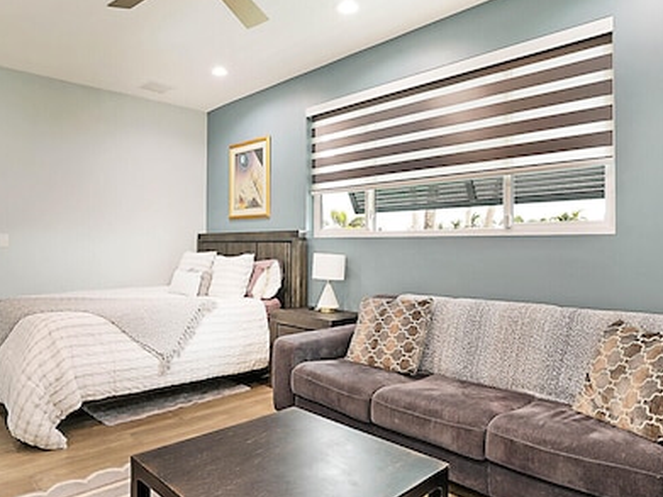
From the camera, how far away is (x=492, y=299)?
133 inches

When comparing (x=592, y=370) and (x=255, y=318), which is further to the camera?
(x=255, y=318)

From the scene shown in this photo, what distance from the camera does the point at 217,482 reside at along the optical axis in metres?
1.62

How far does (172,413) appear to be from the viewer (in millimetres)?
3552

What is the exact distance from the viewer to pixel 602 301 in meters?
2.93

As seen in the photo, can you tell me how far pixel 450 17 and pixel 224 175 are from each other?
301 cm

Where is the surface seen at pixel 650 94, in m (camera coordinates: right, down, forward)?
(1.67, -0.81, 2.78)

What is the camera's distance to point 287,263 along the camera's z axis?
15.4ft

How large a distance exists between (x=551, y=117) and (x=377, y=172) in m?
1.39

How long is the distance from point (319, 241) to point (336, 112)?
1.16 m

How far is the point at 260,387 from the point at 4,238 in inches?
107

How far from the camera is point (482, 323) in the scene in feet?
10.2

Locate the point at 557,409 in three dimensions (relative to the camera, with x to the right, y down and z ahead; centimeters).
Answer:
(105, 75, 243)

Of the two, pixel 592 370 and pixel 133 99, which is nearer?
pixel 592 370

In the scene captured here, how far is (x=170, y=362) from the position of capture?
3.63 m

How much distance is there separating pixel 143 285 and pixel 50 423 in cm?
264

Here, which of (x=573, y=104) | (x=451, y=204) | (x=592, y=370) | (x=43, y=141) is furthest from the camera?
(x=43, y=141)

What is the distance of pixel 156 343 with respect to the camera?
3563mm

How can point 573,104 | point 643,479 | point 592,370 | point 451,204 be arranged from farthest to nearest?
1. point 451,204
2. point 573,104
3. point 592,370
4. point 643,479

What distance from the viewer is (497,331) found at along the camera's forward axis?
3025mm

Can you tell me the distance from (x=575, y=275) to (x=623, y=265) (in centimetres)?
25

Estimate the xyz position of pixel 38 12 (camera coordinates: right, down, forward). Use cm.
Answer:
(-204, -164, 333)
